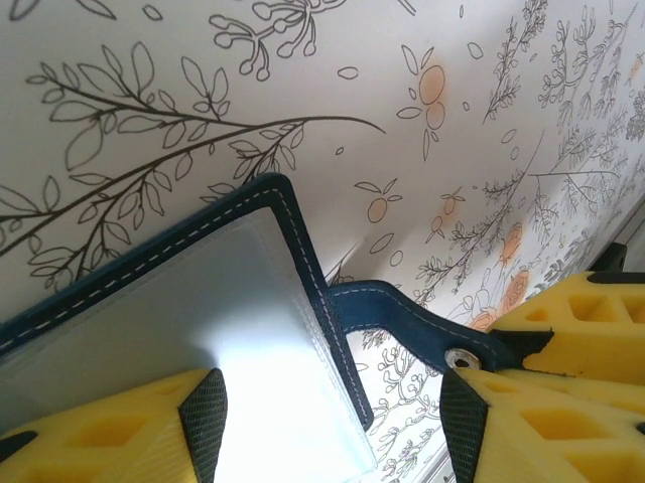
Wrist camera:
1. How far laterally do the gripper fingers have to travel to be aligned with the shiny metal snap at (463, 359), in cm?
Right 3.6 centimeters.
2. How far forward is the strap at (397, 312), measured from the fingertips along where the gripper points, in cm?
2.8 centimeters.
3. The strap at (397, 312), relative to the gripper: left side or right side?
Right.
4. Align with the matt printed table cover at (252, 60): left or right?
Left.
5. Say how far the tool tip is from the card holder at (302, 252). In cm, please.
3.4 centimeters.
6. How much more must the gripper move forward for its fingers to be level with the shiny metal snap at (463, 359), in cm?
1.3 centimeters.
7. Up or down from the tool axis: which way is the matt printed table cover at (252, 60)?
Up.
